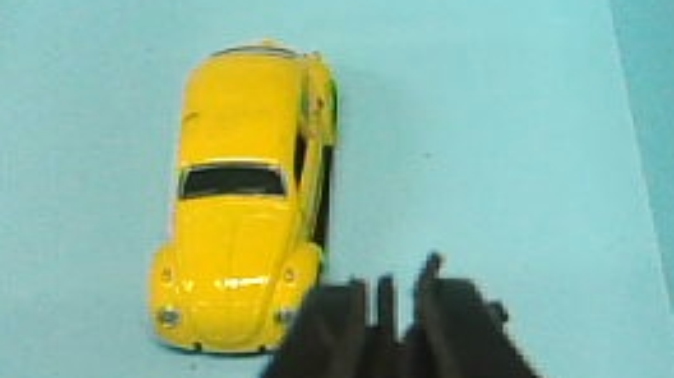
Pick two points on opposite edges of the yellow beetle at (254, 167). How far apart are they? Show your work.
Physical span ~ 9.3 cm
Opposite edges: (219, 352), (279, 43)
Span in the image = sqrt((279 - 219)**2 + (352 - 43)**2) = 315 px
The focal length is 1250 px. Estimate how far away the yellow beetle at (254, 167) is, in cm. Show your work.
Distance = focal length * physical span / span in the image = 1250 * 9.3 / 315 = 36.9 cm
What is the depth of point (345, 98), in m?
0.413
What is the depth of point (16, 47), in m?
0.437
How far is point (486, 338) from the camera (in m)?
0.106
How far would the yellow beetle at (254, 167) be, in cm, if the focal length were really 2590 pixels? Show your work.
Distance = focal length * physical span / span in the image = 2590 * 9.3 / 315 = 76.5 cm
